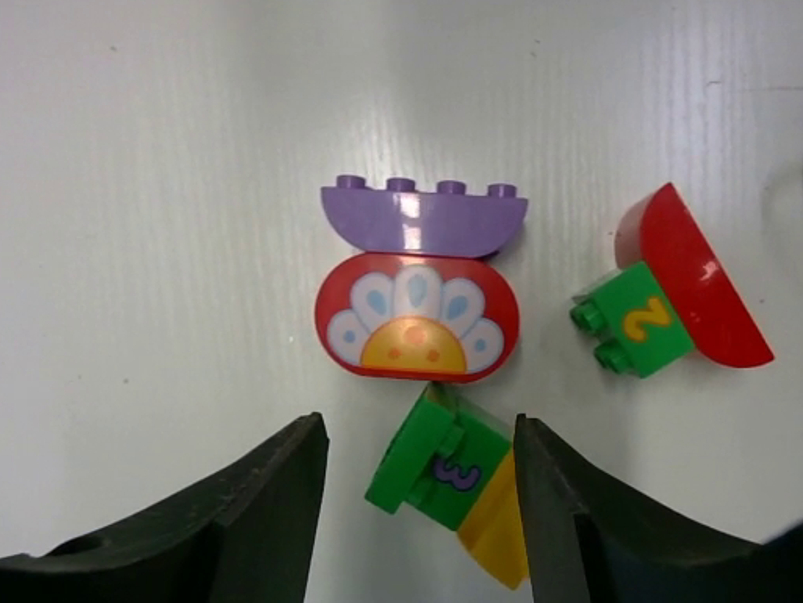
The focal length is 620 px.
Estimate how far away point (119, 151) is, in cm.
21.8
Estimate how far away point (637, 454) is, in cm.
22.1
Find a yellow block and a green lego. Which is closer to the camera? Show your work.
Yellow block: at (490, 531), depth ≈ 16.6 cm
Green lego: at (625, 309), depth ≈ 18.8 cm
Depths: 16.6 < 18.8
Closer: yellow block
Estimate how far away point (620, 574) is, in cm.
6.6
